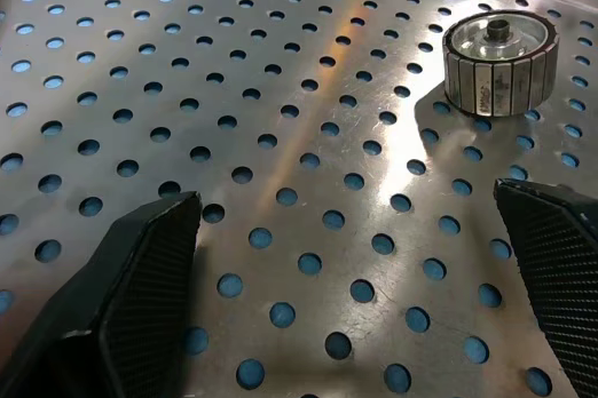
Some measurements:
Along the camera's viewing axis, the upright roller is 14 centimeters out.
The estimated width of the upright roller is 4 centimeters.
